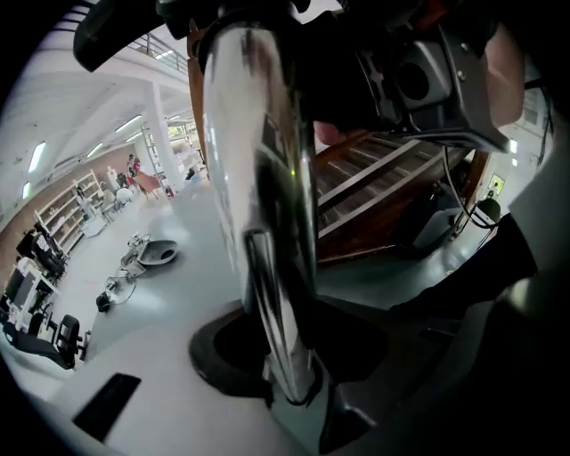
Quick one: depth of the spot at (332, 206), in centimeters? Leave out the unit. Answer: 56.6
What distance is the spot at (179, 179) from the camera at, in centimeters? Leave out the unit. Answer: 238.1
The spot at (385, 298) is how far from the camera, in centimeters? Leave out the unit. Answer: 78.6
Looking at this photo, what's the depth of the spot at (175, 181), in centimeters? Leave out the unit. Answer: 228.7
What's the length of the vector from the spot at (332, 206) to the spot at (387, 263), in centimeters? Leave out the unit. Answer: 89.2
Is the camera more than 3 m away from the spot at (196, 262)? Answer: nope
